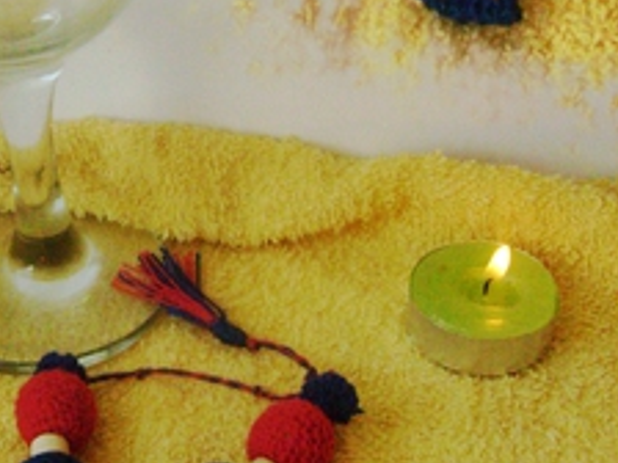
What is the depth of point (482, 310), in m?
0.330
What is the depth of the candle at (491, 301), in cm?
33.9
